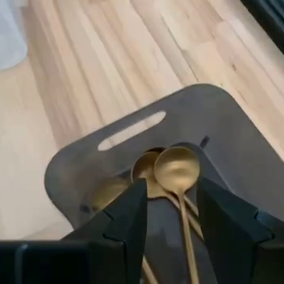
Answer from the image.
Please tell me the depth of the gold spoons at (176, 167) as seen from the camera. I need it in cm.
I'd say 23 cm.
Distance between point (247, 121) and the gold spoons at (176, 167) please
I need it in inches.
Straight line: 4 in.
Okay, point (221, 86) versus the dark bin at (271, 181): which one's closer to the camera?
It's the dark bin at (271, 181).
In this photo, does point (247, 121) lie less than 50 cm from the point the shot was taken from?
yes
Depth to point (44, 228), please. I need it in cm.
Close to 23 cm.
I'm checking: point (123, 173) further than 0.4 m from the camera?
no
